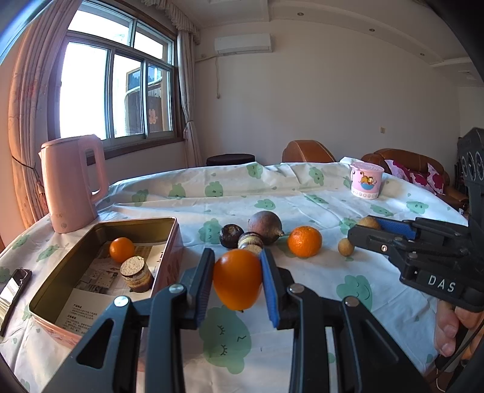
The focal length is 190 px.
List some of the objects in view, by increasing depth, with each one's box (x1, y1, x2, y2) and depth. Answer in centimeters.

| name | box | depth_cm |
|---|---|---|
| pink plastic cup | [350, 162, 384, 200] | 38.8 |
| brown leather sofa | [282, 140, 336, 163] | 146.1 |

